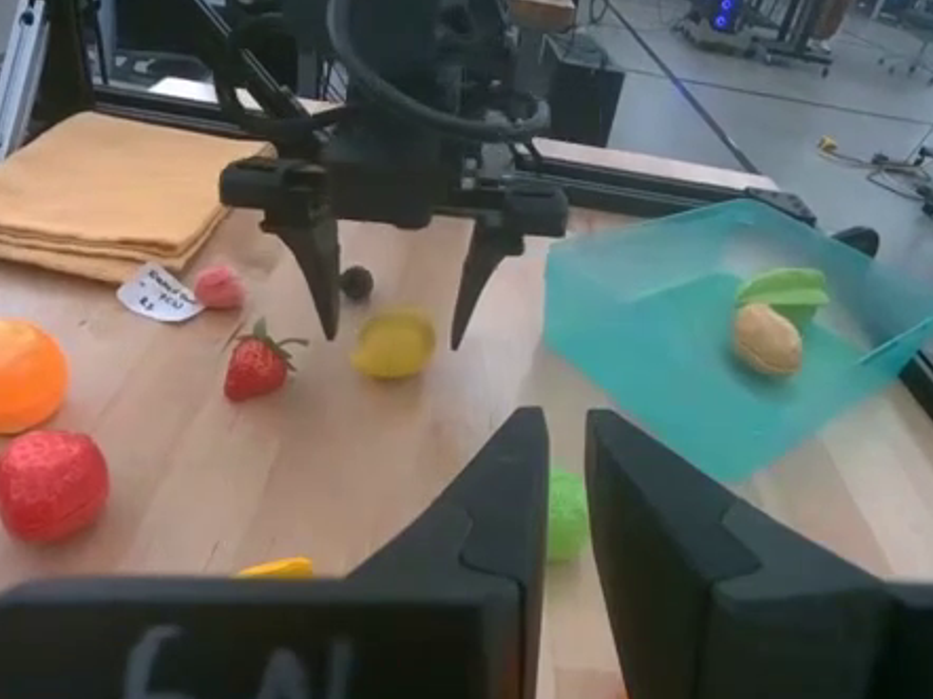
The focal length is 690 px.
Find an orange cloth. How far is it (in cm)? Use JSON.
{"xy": [98, 201], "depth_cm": 49.9}
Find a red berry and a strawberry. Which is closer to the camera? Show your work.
Red berry: pixel (49, 469), depth ≈ 27.7 cm
Strawberry: pixel (260, 360), depth ≈ 37.9 cm
Compare the depths: 27.7 < 37.9
Answer: red berry
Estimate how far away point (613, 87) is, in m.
2.527
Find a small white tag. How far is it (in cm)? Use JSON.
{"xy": [153, 294], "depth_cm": 44.1}
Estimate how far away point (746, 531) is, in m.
0.067
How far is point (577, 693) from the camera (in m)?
0.278
